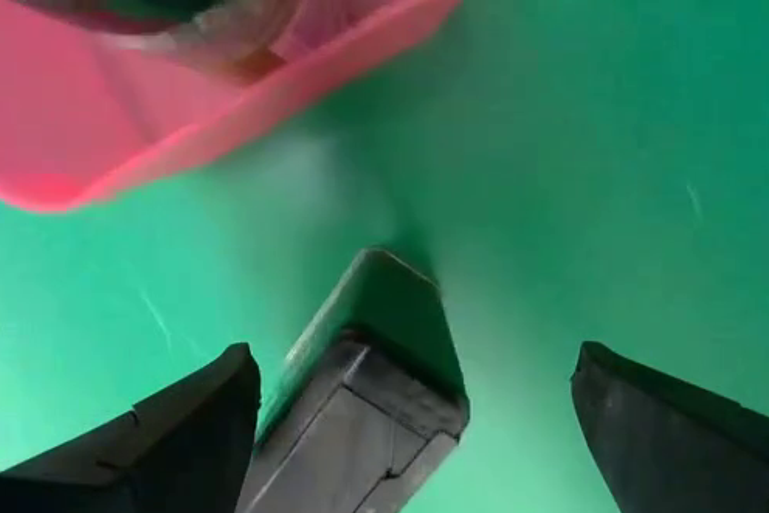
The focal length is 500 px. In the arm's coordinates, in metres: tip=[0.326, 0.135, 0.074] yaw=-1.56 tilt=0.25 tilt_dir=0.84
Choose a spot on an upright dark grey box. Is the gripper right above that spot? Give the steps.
Upright dark grey box: at (357, 419)
Where the gripper would land: (415, 371)
Offset right in the picture ≈ -0.010 m
Offset up in the picture ≈ -0.005 m
Picture right, in the arm's axes = (cos(yaw), sin(yaw)) = (cos(-1.56), sin(-1.56)) = (0.011, -1.000)
Picture up, in the arm's axes = (-sin(yaw), cos(yaw)) = (1.000, 0.011)
Move = offset right × picture right + offset up × picture up = -0.010 × (0.011, -1.000) + (-0.005) × (1.000, 0.011) = (-0.005, 0.010) m
Target = tip + move = (0.326, 0.135) + (-0.005, 0.010) = (0.321, 0.145) m
Distance to move = √((-0.005)² + 0.010²) = 0.011 m
Lined up (within 0.02 m)? 0.011 < 0.02, so yes
